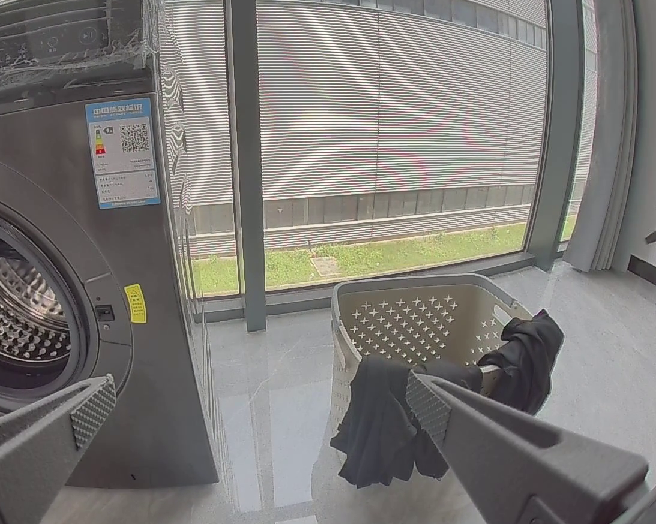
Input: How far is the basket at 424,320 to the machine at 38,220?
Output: Approximately 75.3 cm
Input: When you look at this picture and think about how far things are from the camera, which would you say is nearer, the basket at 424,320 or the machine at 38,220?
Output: The machine
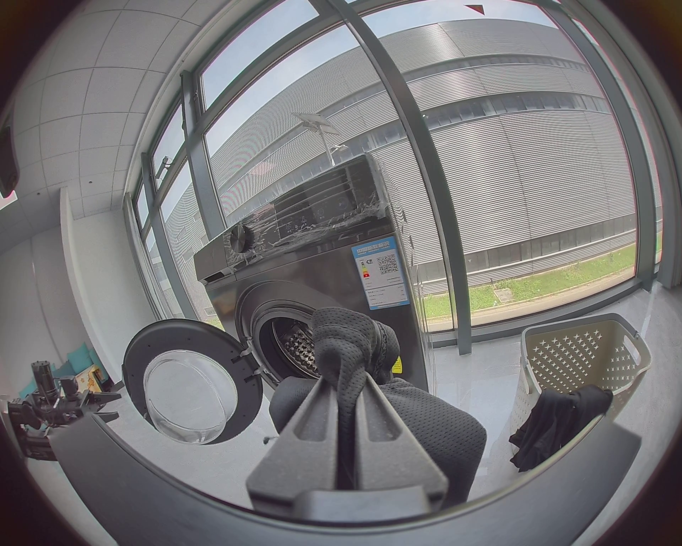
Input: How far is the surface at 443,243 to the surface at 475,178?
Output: Approximately 35.1 cm
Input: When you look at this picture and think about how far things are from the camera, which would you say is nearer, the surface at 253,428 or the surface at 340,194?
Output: The surface at 340,194
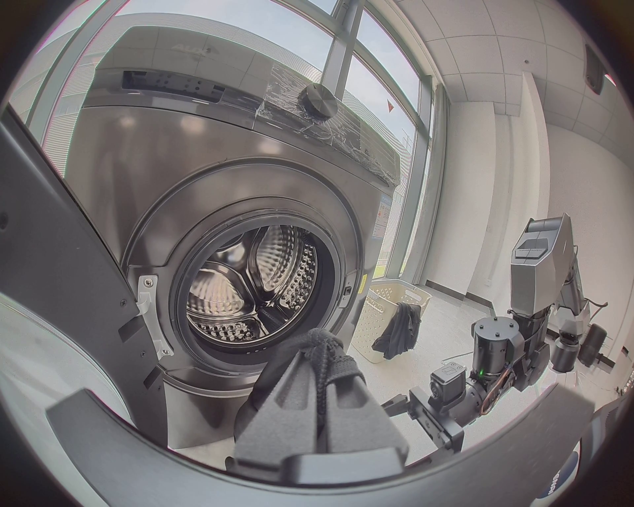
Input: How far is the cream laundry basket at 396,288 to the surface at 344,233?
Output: Approximately 82.6 cm
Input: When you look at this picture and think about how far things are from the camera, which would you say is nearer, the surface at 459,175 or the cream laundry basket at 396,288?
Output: The cream laundry basket at 396,288
